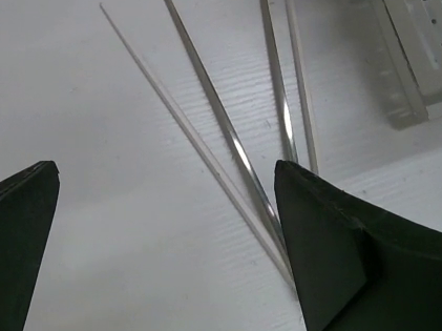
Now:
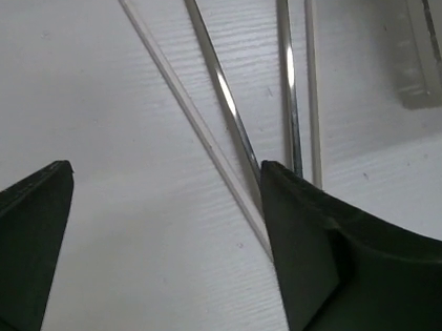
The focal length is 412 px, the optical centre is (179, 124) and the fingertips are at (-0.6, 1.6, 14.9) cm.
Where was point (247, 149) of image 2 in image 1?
[252, 176]
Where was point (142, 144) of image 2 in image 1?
[158, 176]
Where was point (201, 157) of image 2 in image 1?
[211, 184]
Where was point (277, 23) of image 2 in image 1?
[269, 64]
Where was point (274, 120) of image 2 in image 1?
[274, 148]
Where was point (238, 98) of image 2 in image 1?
[240, 131]
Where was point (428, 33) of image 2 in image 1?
[405, 61]
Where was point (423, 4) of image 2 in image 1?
[396, 37]
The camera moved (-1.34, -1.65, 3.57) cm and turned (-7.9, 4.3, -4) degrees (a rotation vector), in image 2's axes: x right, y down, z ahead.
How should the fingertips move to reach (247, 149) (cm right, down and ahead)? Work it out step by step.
Same point in image 1: (252, 176)
Lens distortion: small
Without the rotation = (252, 176) rotated by (7.9, -4.3, 4) degrees = (218, 122)
Shift in x = 218 - 247 = -29 px
Pixels from centre = 218 - 179 = 39 px
Depth = (focal length * move right - pixels from centre * move ahead) / shift = (412 * (-1.34) - 39 * 3.57) / (-29) = (-552.08 - 139.23) / (-29) = -691.31 / (-29) = 23.8 cm
Right of the camera = (x - centre x) * depth / focal length = (247 - 179) * 23.8 / 412 = 3.9 cm
Down from the camera = (y - centre y) * depth / focal length = (149 - 124) * 23.8 / 412 = 1.4 cm
From the fingertips = (right, down, depth) - fingertips = (3.9, 1.4, 23.8) - (-0.6, 1.6, 14.9) = (4.5, -0.2, 8.9) cm
Would the fingertips close on that exact spot? no
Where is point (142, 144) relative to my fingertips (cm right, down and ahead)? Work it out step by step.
Same point in image 1: (158, 176)
Lens distortion: small
Without the rotation = (158, 176) rotated by (7.9, -4.3, 4) degrees = (125, 116)
Shift in y = 116 - 144 = -28 px
Pixels from centre = 116 - 124 = -8 px
Depth = (focal length * move down - pixels from centre * move ahead) / shift = (412 * (-1.65) - (-8) * 3.57) / (-28) = (-679.8 - (-28.56)) / (-28) = -651.24 / (-28) = 23.3 cm
Right of the camera = (x - centre x) * depth / focal length = (142 - 179) * 23.3 / 412 = -2.1 cm
Down from the camera = (y - centre y) * depth / focal length = (144 - 124) * 23.3 / 412 = 1.1 cm
From the fingertips = (right, down, depth) - fingertips = (-2.1, 1.1, 23.3) - (-0.6, 1.6, 14.9) = (-1.5, -0.5, 8.4) cm
Would the fingertips close on that exact spot? no
